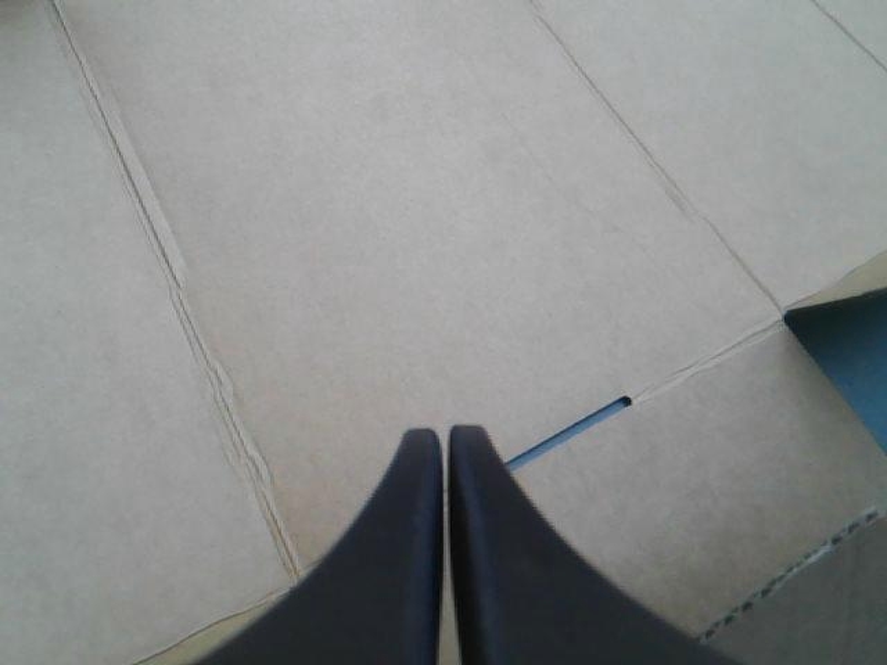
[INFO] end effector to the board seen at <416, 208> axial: 15.3 centimetres
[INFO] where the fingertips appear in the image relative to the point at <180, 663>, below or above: above
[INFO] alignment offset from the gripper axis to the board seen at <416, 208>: 0.8 centimetres to the left; 1.2 centimetres up
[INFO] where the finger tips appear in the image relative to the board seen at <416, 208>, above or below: below
